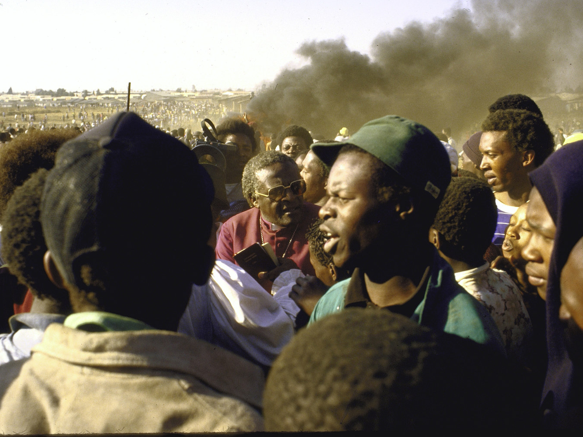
Going straight from the black book in hand @ (256, 259) to the green baseball cap @ (399, 151) covers 2.3 feet.
Of the point at (393, 259) and the point at (421, 355), the more distant from the viewpoint is the point at (393, 259).
The black book in hand sits 5.9 feet from the camera.
